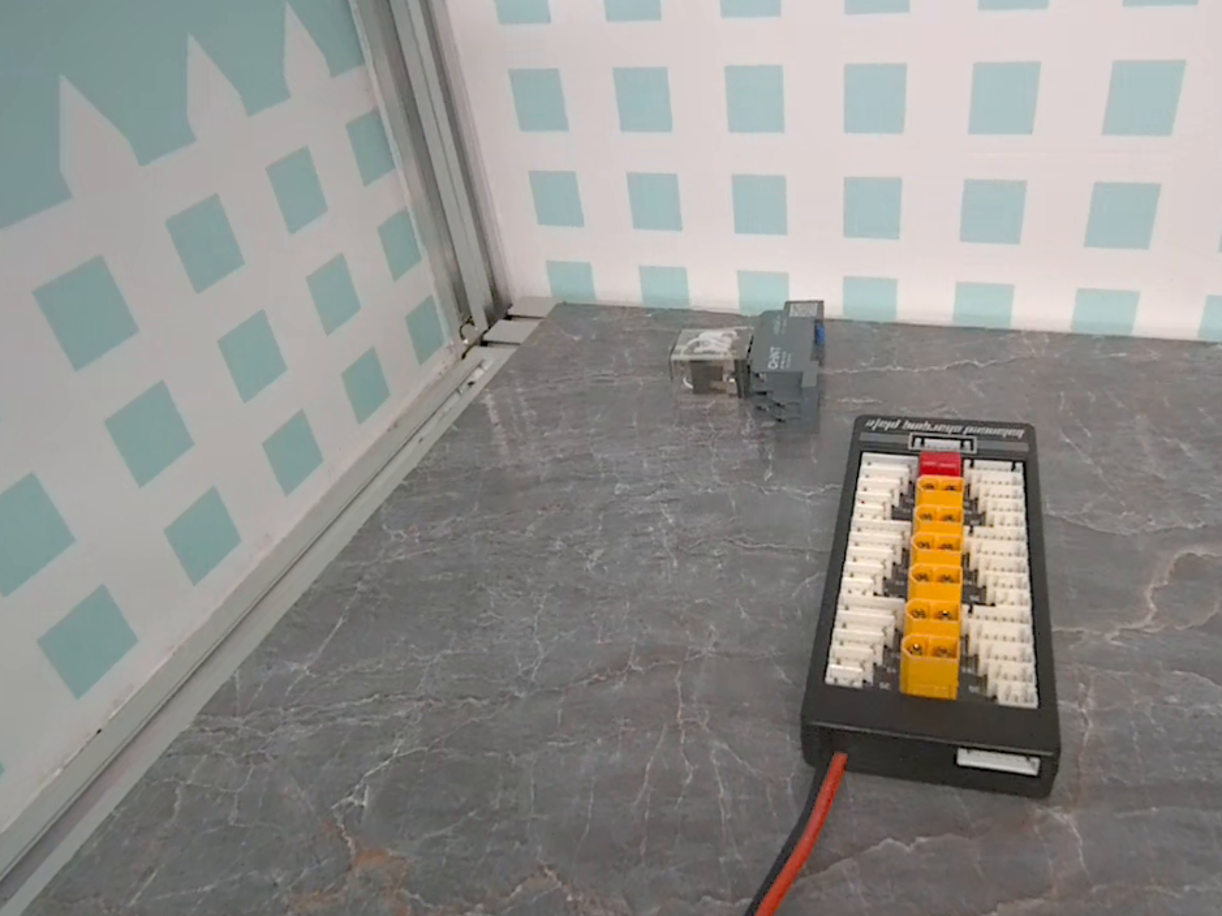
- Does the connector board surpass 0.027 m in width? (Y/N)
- Y
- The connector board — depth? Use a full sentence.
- The estimated depth of the connector board from the camera is 0.246 m.
